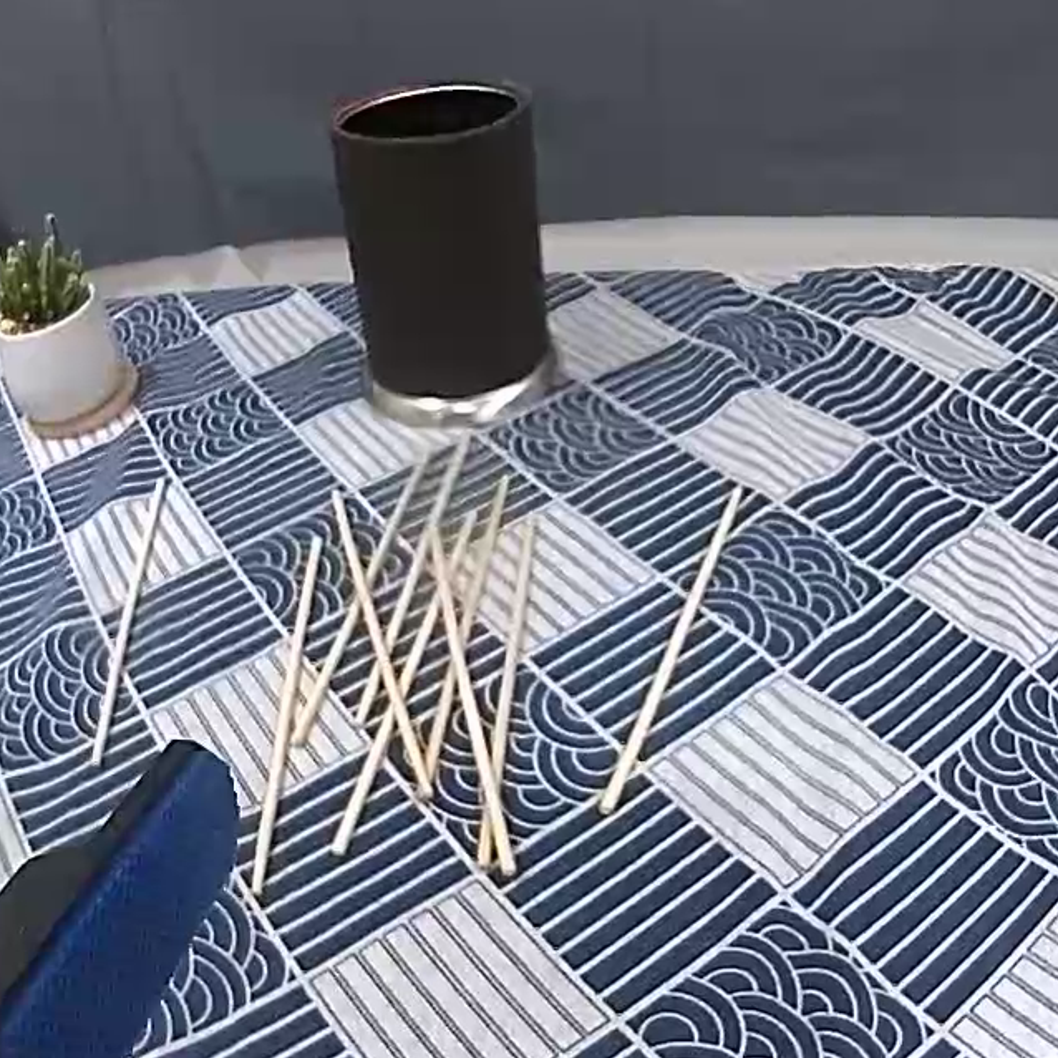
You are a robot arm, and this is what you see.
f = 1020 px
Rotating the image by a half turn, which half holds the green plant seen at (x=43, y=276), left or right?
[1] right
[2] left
1

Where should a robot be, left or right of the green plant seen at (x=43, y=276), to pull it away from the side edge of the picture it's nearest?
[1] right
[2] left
1

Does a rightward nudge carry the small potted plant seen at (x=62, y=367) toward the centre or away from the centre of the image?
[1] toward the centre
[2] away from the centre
1

